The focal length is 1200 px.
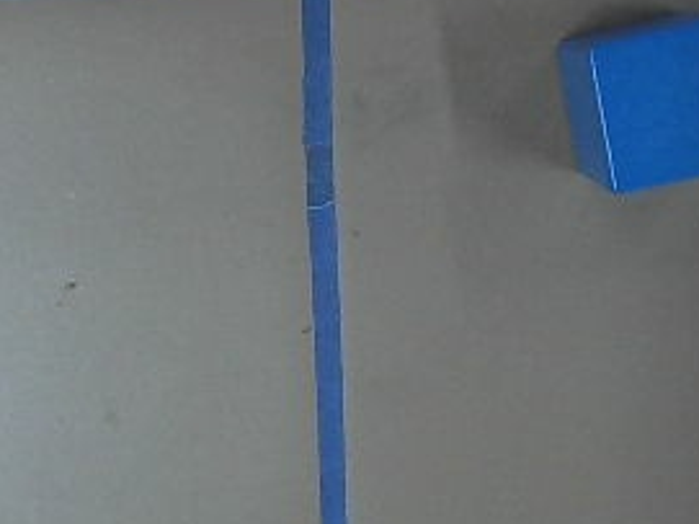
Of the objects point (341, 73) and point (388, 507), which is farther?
point (388, 507)

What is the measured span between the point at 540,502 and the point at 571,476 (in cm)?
1.6

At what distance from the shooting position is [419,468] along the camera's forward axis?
461 millimetres

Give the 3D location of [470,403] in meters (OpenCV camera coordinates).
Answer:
(0.046, 0.054, 0.456)

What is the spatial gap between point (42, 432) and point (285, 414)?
3.62 inches

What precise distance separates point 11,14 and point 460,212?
6.87 inches

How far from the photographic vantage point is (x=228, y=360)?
17.65 inches

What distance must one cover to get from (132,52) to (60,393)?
0.130 metres

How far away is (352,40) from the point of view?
1.396 ft

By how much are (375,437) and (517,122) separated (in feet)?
0.425

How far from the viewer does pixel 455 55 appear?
0.428 meters

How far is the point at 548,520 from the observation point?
467 mm

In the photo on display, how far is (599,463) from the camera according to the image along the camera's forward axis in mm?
463

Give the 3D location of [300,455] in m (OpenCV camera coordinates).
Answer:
(-0.019, 0.074, 0.457)

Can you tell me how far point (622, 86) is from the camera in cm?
38.3

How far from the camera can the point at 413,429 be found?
457mm

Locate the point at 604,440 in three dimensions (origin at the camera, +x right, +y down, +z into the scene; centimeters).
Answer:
(9.8, 6.8, 46.1)

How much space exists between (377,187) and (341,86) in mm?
39

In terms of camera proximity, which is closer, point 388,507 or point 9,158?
point 9,158

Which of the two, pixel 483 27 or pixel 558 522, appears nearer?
pixel 483 27

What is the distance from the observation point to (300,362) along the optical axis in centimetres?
45.0
